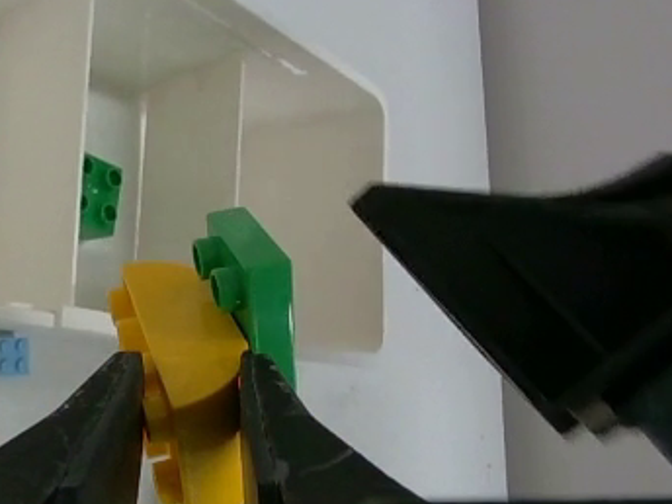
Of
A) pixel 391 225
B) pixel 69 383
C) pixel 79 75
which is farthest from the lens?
pixel 69 383

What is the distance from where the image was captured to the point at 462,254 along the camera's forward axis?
0.237 m

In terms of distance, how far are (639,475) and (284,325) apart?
675 mm

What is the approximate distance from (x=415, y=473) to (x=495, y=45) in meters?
0.469

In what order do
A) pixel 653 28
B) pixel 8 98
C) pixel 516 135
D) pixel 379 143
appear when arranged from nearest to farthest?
1. pixel 8 98
2. pixel 379 143
3. pixel 653 28
4. pixel 516 135

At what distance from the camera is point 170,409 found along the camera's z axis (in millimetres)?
136

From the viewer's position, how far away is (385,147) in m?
0.398

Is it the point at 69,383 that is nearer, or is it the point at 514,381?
the point at 514,381

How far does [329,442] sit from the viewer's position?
9.7 cm

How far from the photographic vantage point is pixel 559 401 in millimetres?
234

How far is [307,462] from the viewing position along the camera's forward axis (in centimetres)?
8.9

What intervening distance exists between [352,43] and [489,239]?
373mm

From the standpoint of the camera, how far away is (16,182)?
0.911 ft

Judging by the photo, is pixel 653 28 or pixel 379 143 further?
pixel 653 28

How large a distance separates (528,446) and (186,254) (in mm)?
549

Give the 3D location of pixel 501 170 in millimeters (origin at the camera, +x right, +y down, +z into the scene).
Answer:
(168, -83, 827)

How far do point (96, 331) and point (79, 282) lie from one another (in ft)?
0.377

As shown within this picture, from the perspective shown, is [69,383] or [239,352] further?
[69,383]

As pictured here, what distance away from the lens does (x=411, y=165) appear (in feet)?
2.107

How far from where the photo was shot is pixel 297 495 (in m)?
0.079

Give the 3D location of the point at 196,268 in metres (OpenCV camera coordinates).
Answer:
(-0.031, 0.004, 0.166)

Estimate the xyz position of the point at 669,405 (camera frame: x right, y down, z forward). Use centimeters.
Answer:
(9.6, 4.5, 23.4)

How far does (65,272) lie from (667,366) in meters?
0.190
